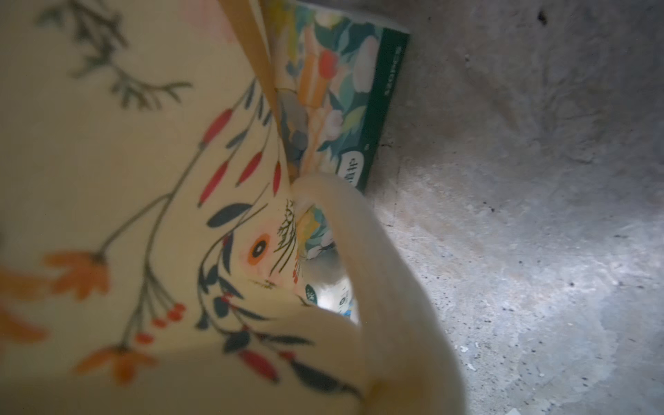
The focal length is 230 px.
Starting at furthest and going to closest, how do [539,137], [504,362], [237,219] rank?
[504,362] > [539,137] > [237,219]

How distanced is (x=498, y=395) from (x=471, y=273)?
0.269 ft

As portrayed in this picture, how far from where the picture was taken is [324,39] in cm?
9.7

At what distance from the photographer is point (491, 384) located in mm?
152

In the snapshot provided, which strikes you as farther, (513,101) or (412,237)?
(412,237)

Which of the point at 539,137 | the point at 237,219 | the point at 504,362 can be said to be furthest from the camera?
the point at 504,362

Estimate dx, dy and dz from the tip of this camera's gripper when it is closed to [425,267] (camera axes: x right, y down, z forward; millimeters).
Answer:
(60, -10, 65)

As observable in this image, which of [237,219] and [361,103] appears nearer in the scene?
[237,219]

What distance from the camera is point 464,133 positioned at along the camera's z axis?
0.122 m

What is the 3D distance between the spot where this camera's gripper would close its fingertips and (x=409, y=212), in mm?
90

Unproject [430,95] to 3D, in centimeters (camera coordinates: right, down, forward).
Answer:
(5.0, -5.6, 12.8)

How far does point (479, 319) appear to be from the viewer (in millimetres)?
145

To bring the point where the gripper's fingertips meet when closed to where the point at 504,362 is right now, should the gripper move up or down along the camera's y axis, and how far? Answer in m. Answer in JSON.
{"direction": "down", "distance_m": 0.039}

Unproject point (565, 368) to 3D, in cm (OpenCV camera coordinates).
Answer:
(11.9, 8.0, 12.1)

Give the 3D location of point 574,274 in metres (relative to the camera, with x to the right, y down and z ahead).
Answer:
(0.110, 0.030, 0.108)

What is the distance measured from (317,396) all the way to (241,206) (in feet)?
0.192

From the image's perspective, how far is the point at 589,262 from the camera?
0.103 metres

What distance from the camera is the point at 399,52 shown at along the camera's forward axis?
0.390 feet

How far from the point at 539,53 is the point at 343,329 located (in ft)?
0.416

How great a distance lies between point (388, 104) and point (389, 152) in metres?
0.029

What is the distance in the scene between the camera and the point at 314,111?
0.366ft

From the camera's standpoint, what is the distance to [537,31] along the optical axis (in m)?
0.094

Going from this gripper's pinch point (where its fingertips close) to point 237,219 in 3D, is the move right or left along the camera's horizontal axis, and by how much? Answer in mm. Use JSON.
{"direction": "left", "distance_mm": 36}

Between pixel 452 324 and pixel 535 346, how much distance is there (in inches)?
1.71

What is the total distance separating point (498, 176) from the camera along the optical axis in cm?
11.7
